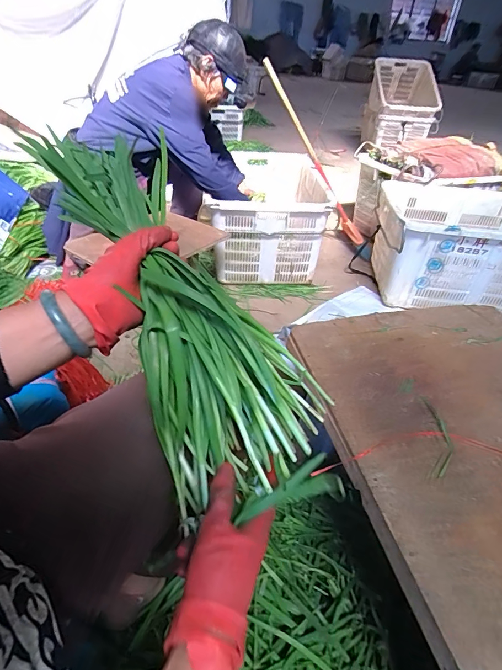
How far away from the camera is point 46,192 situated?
151.0 cm

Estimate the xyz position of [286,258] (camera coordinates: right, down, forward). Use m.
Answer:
(0.140, -0.300, 1.477)

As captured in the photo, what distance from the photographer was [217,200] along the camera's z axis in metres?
1.258

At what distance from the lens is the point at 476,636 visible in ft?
1.199

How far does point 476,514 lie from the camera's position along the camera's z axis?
46.2cm

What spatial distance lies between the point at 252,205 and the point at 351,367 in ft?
2.675

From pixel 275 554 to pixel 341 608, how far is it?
12.3cm

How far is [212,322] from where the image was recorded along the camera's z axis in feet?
1.257

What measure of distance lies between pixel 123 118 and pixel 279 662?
4.739 feet

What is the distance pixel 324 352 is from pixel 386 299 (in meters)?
0.826

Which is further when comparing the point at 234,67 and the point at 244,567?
the point at 234,67

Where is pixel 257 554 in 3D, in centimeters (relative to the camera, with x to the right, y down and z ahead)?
(0.5, 18.5, 31.6)

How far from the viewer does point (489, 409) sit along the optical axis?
0.591 m

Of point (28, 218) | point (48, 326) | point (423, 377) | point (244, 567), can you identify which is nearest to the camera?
point (244, 567)

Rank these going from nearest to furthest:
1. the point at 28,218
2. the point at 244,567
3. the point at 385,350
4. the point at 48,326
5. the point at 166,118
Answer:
the point at 244,567 → the point at 48,326 → the point at 385,350 → the point at 166,118 → the point at 28,218

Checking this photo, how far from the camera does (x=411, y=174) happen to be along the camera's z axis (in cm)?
151.7

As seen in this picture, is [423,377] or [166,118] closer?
[423,377]

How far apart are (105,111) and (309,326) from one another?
109.0cm

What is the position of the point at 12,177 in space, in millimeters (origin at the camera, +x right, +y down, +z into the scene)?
(-1140, -754, 1798)

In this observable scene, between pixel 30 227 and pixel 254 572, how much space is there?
1614 mm

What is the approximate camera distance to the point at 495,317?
78.4 centimetres

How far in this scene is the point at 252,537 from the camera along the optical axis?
0.324m

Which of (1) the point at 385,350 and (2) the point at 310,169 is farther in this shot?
(2) the point at 310,169
